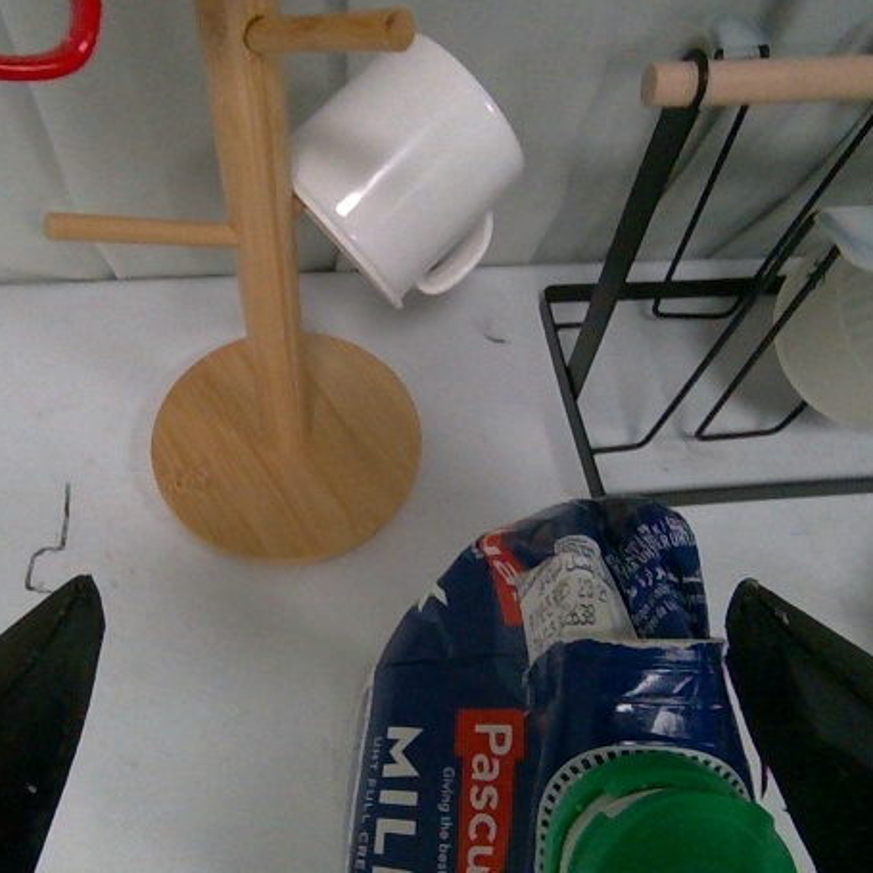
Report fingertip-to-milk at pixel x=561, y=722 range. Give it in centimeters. 3.1 cm.
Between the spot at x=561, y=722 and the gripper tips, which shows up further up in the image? The gripper tips.
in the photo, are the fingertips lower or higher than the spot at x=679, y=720 Higher.
